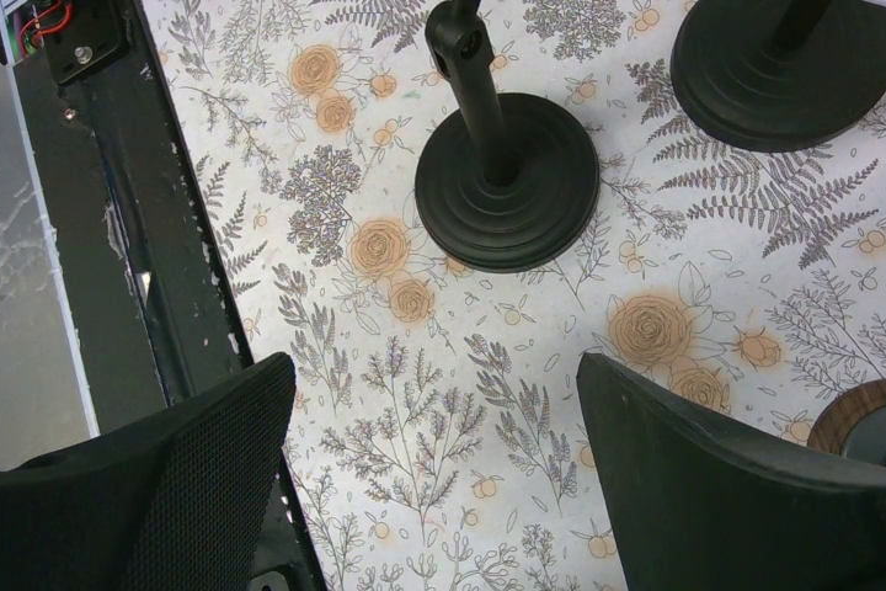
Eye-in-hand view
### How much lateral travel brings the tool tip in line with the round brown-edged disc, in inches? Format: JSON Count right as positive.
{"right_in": 8.7}

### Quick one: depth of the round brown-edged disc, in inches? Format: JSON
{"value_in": 10.3}

